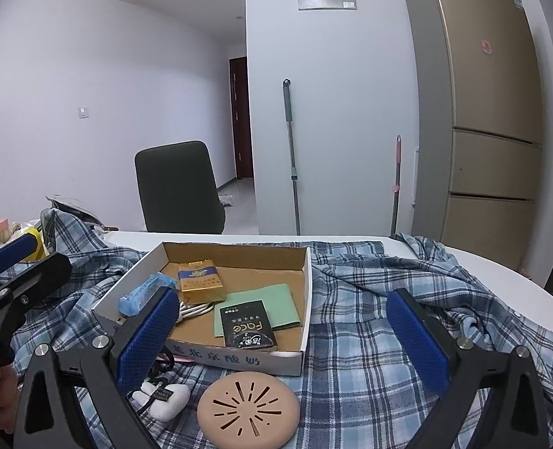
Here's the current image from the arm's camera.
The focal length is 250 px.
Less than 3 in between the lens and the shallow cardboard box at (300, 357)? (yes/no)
No.
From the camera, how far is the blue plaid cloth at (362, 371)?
About 7.7 in.
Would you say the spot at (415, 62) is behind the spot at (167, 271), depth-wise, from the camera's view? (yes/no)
Yes.
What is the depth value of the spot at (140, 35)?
About 63.5 in.
